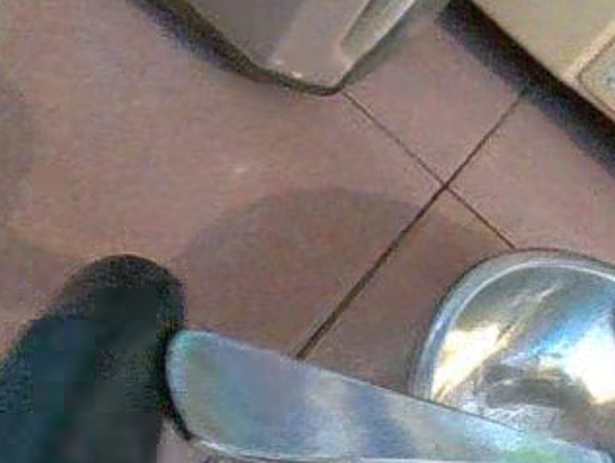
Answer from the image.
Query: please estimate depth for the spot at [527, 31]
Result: Depth: 31.5 centimeters.
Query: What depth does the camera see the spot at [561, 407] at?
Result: About 19.2 centimeters from the camera.
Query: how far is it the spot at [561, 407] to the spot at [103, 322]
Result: ~14.2 centimeters
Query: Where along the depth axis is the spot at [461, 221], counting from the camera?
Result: It's about 24.5 centimeters away.
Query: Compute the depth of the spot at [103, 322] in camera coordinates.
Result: 8.5 centimeters or so.
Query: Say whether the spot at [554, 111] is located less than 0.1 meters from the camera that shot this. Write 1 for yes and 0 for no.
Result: 0
